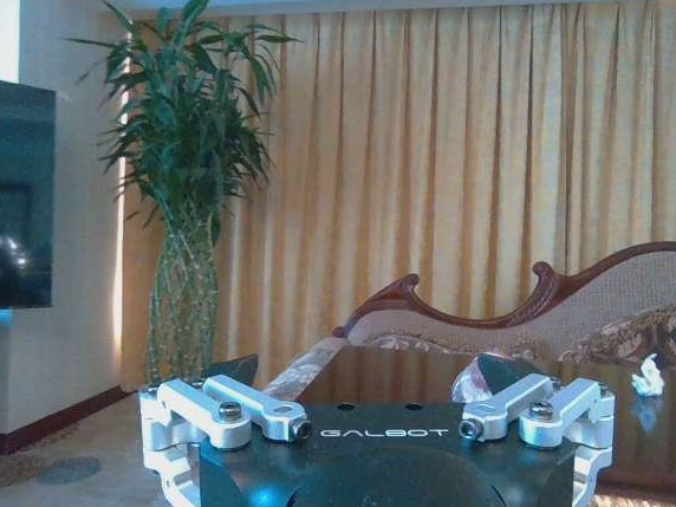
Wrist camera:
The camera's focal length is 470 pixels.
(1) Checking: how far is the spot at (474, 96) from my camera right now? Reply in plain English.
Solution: The camera is 252 cm from the spot at (474, 96).
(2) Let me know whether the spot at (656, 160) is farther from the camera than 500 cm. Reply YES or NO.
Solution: NO
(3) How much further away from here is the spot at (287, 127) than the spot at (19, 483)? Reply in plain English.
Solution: Something like 81 cm.
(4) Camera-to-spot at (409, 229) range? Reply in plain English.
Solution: Roughly 260 cm from the viewpoint.
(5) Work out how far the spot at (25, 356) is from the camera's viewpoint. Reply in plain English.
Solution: The depth is 222 cm.
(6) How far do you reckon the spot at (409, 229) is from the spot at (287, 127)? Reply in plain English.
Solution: Around 92 cm, point to point.
